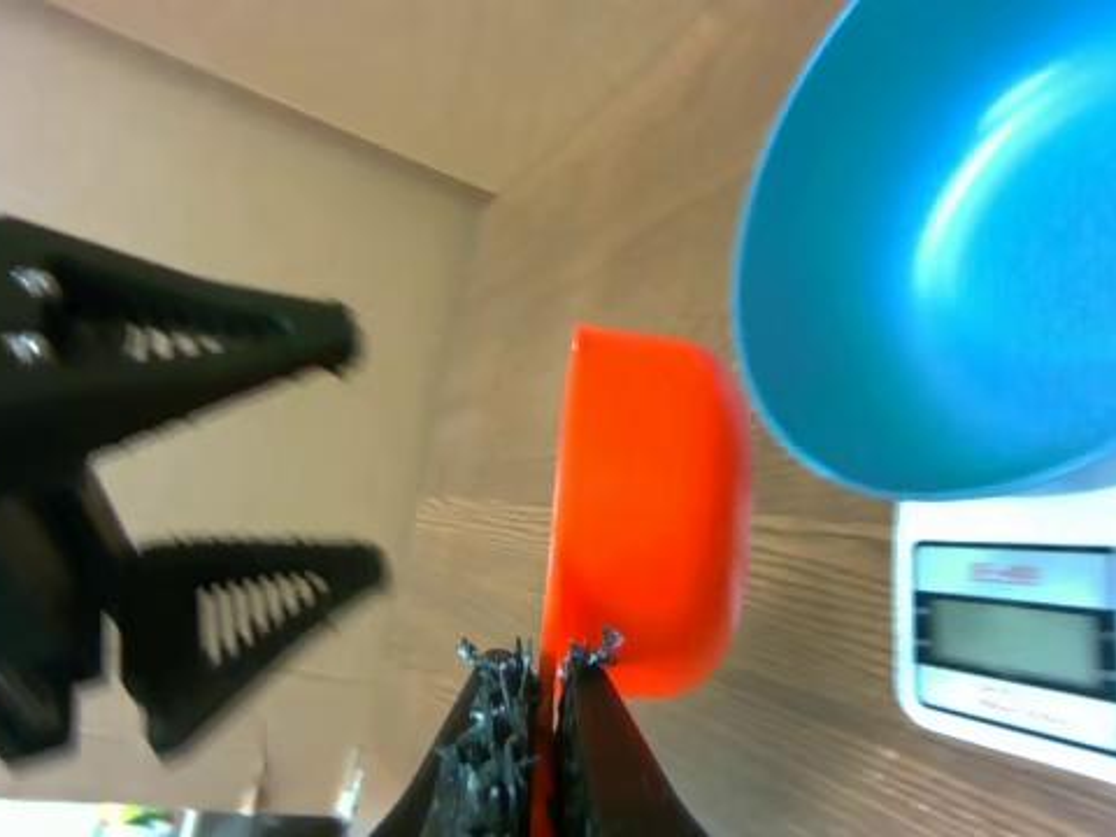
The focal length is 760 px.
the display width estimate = 20 millimeters
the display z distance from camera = 227 millimeters
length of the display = 50 millimeters
